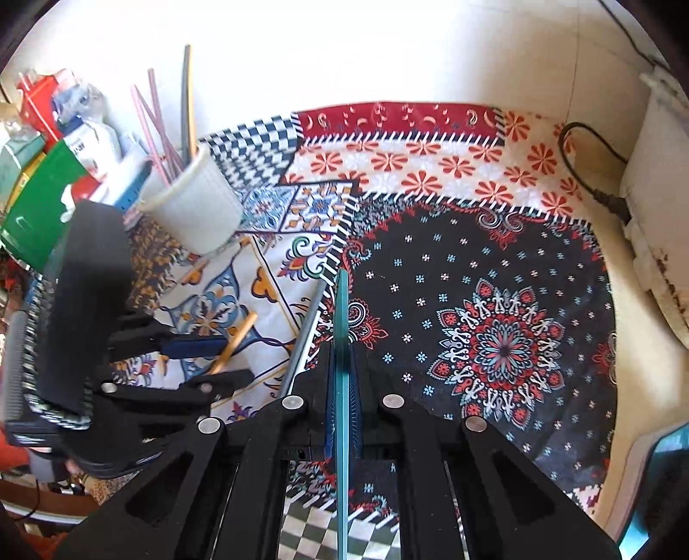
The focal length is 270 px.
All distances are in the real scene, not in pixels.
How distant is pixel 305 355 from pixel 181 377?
4.87 inches

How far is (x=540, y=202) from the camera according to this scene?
0.19 meters

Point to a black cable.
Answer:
[609,202]

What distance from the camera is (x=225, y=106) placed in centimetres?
29.8

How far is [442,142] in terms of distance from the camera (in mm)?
254

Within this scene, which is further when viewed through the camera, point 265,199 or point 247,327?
point 265,199

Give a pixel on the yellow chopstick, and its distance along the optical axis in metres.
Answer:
[234, 340], 0.201 metres

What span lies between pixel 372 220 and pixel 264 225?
0.11 m

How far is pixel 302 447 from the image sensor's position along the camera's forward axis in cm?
6.3

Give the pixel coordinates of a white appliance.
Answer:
(654, 216)

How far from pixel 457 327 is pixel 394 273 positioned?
6.3cm

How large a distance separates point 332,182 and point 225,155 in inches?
8.83

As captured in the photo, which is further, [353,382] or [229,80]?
[229,80]

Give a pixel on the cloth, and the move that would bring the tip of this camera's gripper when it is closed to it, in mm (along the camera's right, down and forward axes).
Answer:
[495, 345], offset (107, 5, 25)

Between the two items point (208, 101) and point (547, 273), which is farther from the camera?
point (208, 101)

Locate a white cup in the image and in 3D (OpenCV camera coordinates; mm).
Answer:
(193, 203), at (-130, -74, 210)

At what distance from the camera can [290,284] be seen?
0.712 feet

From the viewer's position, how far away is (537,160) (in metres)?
0.21

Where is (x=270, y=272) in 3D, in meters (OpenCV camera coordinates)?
(-0.058, -0.011, 0.227)

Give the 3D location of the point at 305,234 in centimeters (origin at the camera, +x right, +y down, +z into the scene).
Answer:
(-2.8, -4.5, 23.7)

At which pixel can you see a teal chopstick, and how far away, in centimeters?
(342,310), 13.2 centimeters

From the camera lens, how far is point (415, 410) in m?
0.07

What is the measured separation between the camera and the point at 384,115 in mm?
261
